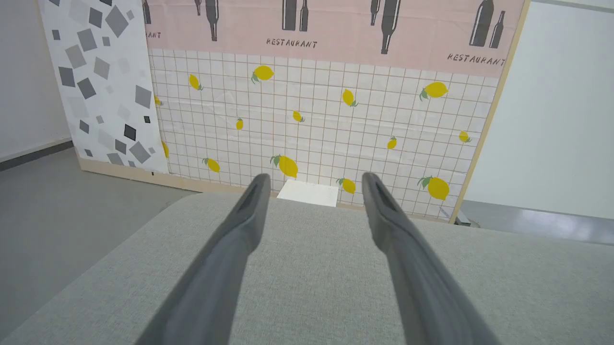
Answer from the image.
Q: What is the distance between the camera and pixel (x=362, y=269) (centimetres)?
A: From where the picture was taken, pixel (x=362, y=269) is about 31.1 centimeters away.
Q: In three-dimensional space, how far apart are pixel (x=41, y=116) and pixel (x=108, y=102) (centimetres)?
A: Pixel (x=41, y=116) and pixel (x=108, y=102) sit about 74.8 centimeters from each other.
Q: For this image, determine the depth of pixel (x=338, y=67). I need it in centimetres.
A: From the viewpoint of this photo, pixel (x=338, y=67) is 81.5 centimeters away.
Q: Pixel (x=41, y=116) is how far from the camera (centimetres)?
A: From the lens, pixel (x=41, y=116) is about 133.5 centimeters away.
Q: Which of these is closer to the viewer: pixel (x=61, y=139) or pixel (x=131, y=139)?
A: Between pixel (x=61, y=139) and pixel (x=131, y=139), the one more in the foreground is pixel (x=131, y=139).
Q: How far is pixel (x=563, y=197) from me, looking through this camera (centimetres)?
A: The z-distance from the camera to pixel (x=563, y=197) is 99.6 centimeters.
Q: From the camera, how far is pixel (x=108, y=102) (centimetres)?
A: The scene depth at pixel (x=108, y=102) is 104.4 centimeters.
